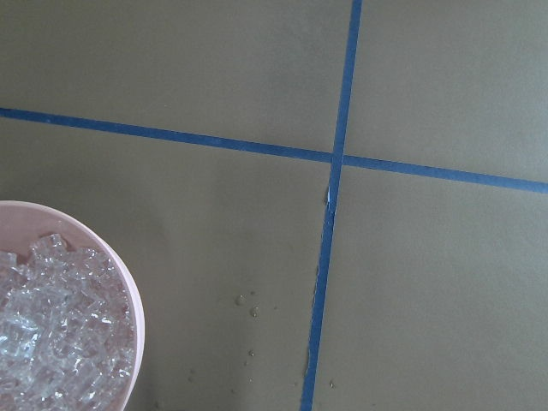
The spot at (527, 214) — depth (millimeters)?
382 mm or so.
What is the true 3D distance from the spot at (276, 377) to the spot at (527, 214) (millimeters)?
The distance is about 285 mm.
depth of the spot at (276, 377)
[millimeters]
359 mm.
Tell me the distance between the camera and the spot at (137, 31). [millimeters]
Its depth is about 409 mm.
Checking: how far is the spot at (137, 31) from the spot at (443, 143) (millimeters)?
Somewhere around 331 mm.
How far does the spot at (443, 143) lie from the point of view of this shot (millimeters)?
Its depth is about 392 mm.
